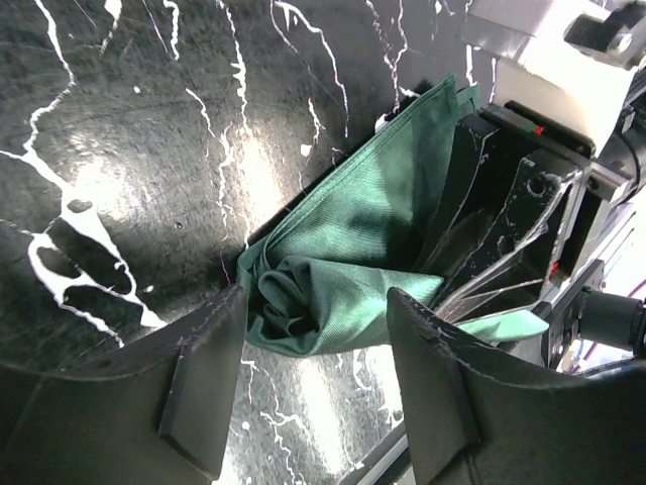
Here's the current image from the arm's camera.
Along the viewing direction, how far away is pixel (x=80, y=343)?
=> 0.133 metres
Find the depth of pixel (x=312, y=183).
=> 0.191 metres
please estimate depth for pixel (x=98, y=336)
=> 0.137 metres
In three-dimensional space, how far apart are pixel (x=312, y=183) and pixel (x=468, y=259)?
=> 0.089 metres
Tell me how far into the scene pixel (x=274, y=345) sits, measured from the camera.
=> 0.170 metres
Which would the camera see as farther away: pixel (x=468, y=259) or pixel (x=585, y=269)?
=> Pixel (x=585, y=269)
Depth estimate for pixel (x=324, y=129), please.
=> 0.192 metres
